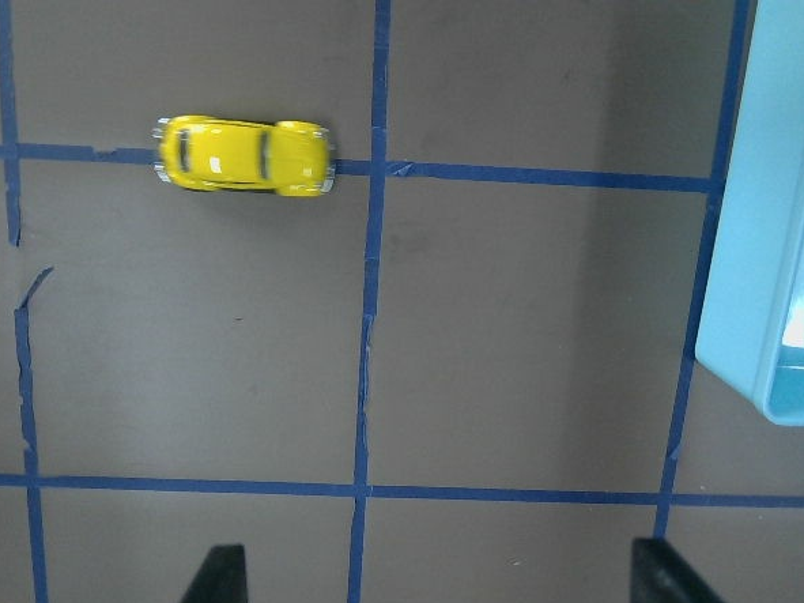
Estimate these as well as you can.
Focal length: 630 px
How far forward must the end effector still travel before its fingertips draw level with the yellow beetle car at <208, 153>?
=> 25 centimetres ahead.
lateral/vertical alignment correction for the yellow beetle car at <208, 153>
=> The move is 13 centimetres left and 14 centimetres up.
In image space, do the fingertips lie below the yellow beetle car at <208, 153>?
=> Yes.
